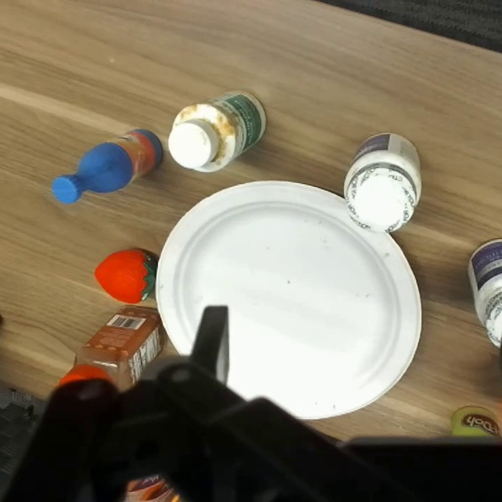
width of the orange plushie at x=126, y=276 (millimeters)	51
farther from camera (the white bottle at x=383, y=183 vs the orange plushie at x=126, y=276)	orange plushie
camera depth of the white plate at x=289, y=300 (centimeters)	43.0
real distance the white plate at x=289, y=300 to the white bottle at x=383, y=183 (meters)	0.171
